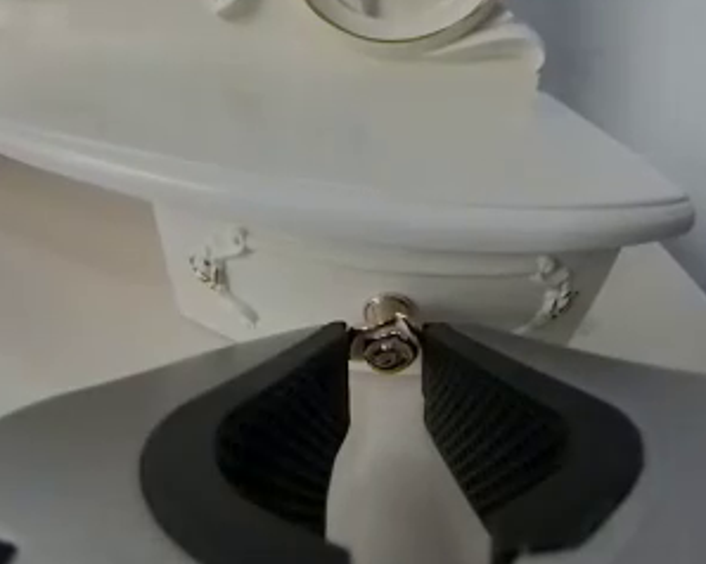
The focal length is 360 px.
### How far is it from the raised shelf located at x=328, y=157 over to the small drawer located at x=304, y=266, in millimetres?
37

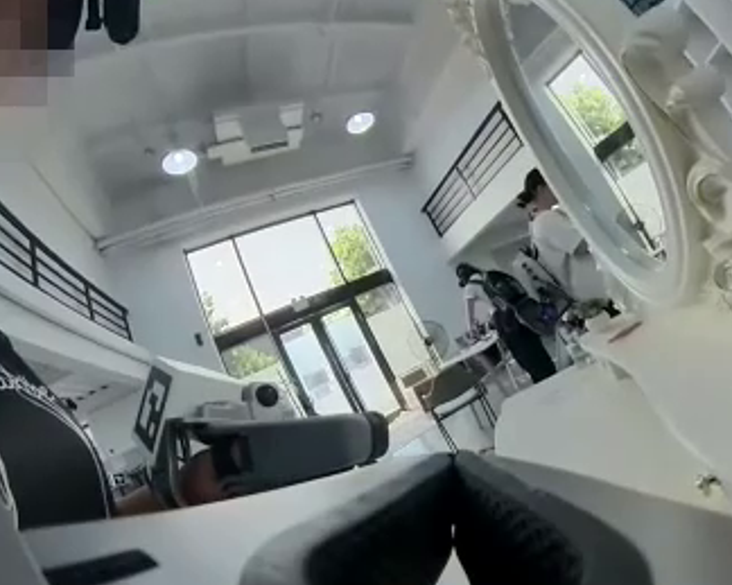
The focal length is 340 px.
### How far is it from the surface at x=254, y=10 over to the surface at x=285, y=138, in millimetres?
1978

